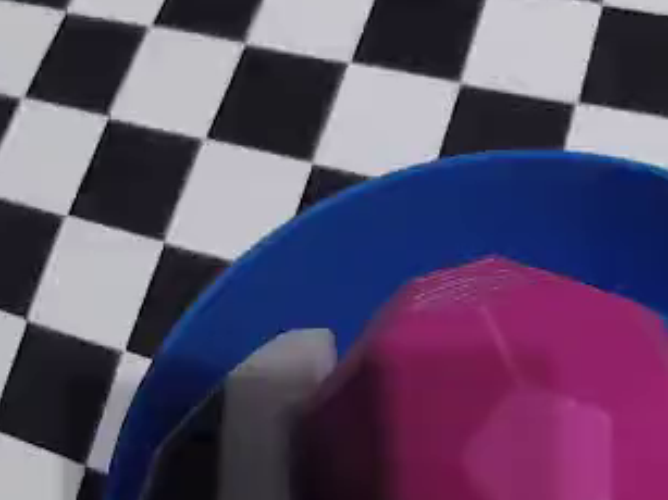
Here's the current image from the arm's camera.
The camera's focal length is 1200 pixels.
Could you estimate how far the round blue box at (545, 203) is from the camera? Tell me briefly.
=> Roughly 155 millimetres from the viewpoint.
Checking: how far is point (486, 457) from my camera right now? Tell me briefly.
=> 79 millimetres, roughly.
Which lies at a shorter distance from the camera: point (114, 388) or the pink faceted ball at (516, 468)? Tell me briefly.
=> The pink faceted ball at (516, 468) is the nearer one.
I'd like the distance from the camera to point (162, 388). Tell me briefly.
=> Around 147 millimetres.
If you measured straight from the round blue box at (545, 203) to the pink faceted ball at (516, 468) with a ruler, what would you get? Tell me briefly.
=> 81 millimetres or so.
